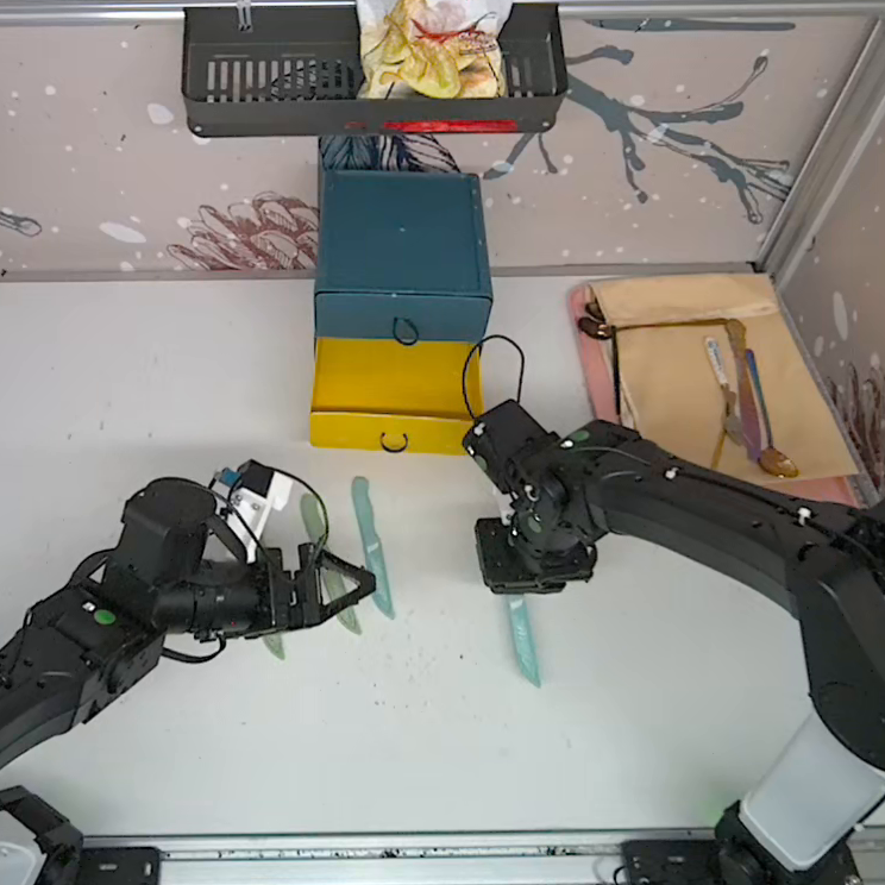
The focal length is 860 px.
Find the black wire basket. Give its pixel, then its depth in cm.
(255, 69), 95.8 cm
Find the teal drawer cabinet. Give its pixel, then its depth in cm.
(407, 255), 94.5 cm
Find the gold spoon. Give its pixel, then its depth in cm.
(777, 462), 100.7 cm
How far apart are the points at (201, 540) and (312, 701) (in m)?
0.293
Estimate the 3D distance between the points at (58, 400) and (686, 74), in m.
0.889
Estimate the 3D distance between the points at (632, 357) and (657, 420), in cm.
11.0
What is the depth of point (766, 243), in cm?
124.1
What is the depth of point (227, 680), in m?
0.866
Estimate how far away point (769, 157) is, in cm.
117.0
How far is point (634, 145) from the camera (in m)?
1.157
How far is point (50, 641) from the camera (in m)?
0.594
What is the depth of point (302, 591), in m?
0.688
